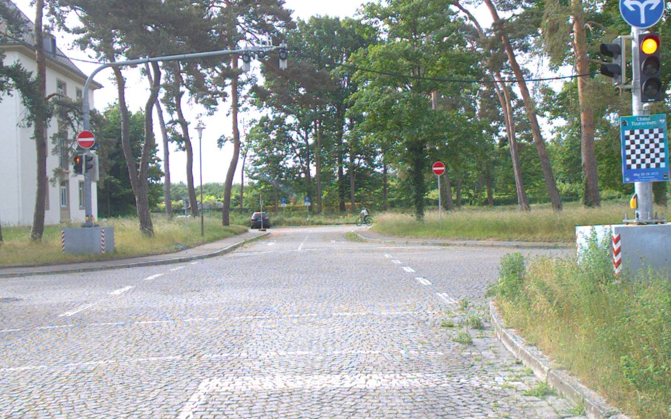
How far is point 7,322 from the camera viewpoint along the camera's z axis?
12274mm

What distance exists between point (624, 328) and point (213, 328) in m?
5.65

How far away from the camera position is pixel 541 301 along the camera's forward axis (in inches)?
354

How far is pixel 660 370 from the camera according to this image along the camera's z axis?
229 inches

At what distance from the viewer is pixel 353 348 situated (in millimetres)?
8648

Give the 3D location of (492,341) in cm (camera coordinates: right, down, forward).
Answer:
(181, 146, 912)

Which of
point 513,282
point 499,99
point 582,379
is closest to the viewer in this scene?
point 582,379

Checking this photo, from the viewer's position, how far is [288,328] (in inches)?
399

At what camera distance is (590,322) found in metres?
7.55

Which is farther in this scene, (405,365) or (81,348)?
(81,348)

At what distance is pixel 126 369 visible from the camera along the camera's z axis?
26.1 ft

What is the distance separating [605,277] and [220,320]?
540 centimetres

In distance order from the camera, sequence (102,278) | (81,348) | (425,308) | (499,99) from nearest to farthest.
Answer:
(81,348) < (425,308) < (102,278) < (499,99)

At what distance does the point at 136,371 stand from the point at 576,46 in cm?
2910

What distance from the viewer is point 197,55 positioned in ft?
107

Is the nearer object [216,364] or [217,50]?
[216,364]

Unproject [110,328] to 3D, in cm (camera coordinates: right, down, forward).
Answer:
(-314, 158, 1106)

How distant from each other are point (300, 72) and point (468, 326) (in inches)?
1730

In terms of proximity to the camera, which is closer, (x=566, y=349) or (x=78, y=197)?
(x=566, y=349)

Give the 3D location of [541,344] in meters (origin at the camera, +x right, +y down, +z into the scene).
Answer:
(2.08, 1.30, 7.97)

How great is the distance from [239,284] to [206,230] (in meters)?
26.8

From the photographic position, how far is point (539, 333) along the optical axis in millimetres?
8178

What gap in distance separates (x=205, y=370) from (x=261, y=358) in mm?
721
